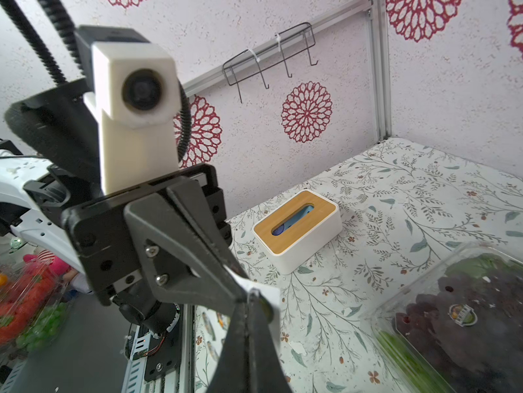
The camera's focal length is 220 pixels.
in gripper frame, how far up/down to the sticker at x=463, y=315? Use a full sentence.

For the arm to point straight at the sticker at x=463, y=315, its up/down shift in the gripper frame is 0.131 metres down.

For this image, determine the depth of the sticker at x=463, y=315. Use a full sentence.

The depth of the sticker at x=463, y=315 is 0.239 metres.

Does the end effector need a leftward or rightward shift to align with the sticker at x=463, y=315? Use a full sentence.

From the hand's current position, the sticker at x=463, y=315 is to the right.

